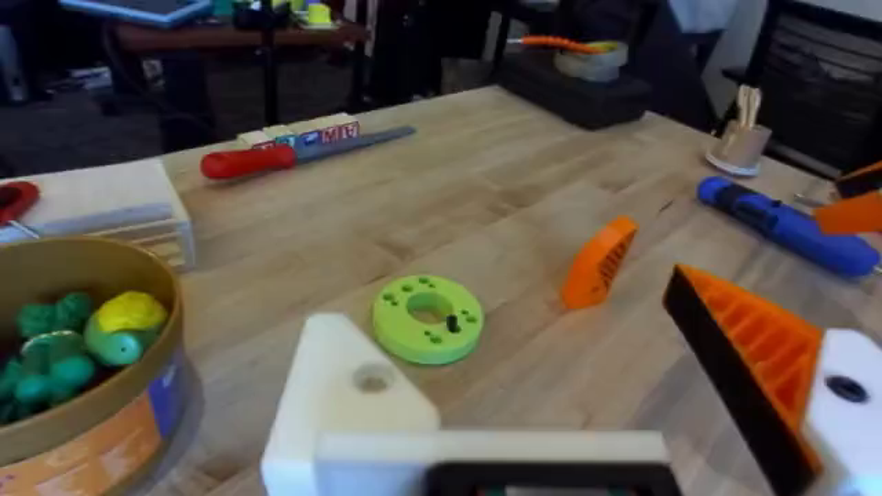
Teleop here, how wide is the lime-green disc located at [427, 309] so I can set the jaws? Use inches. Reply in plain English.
Edge to edge, the lime-green disc located at [427, 309] spans 3 inches.
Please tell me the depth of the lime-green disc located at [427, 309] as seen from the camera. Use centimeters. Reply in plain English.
The lime-green disc located at [427, 309] lies at roughly 42 centimeters from the camera.
